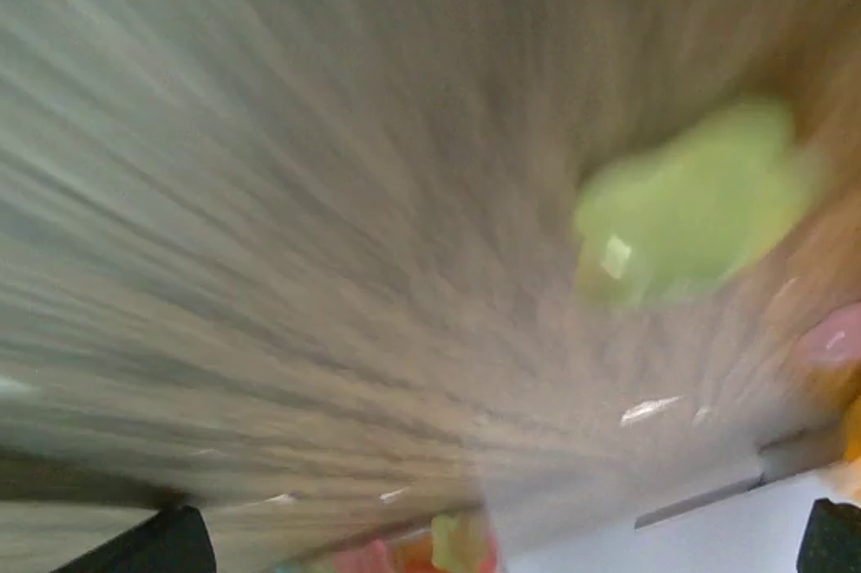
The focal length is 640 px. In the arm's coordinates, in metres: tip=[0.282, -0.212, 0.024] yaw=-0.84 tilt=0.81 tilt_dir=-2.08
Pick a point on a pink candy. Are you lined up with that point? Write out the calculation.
Pink candy: pixel (858, 326)
Spot straight below the gripper: (466, 421)
Gap right in the picture ≈ 0.078 m
Gap up in the picture ≈ -0.016 m (measured parallel to the ground, though from here the point appears above the landing spot)
Picture right, in the arm's axes = (cos(yaw), sin(yaw)) = (cos(-0.84), sin(-0.84)) = (0.667, -0.745)
Picture up, in the arm's axes = (-sin(yaw), cos(yaw)) = (0.745, 0.667)
Move = gap right · picture right + gap up · picture up = 0.078 · (0.667, -0.745) + (-0.016) · (0.745, 0.667) = (0.040, -0.069) m
New position = tip + move = (0.282, -0.212) + (0.040, -0.069) = (0.322, -0.281) m
Distance to move = √(0.040² + (-0.069)²) = 0.080 m
Lined up (within 0.02 m)? 0.080 ≥ 0.02, so no
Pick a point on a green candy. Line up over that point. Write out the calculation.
Green candy: pixel (692, 215)
Spot straight below the gripper: (466, 421)
Gap right in the picture ≈ 0.025 m
Gap up in the picture ≈ 0.050 m
Picture right, in the arm's axes = (cos(yaw), sin(yaw)) = (cos(-0.84), sin(-0.84)) = (0.667, -0.745)
Picture up, in the arm's axes = (-sin(yaw), cos(yaw)) = (0.745, 0.667)
Move = gap right · picture right + gap up · picture up = 0.025 · (0.667, -0.745) + 0.050 · (0.745, 0.667) = (0.054, 0.015) m
New position = tip + move = (0.282, -0.212) + (0.054, 0.015) = (0.336, -0.197) m
Distance to move = √(0.054² + 0.015²) = 0.056 m
Lined up to begin with (within 0.02 m)? 0.056 ≥ 0.02, so no
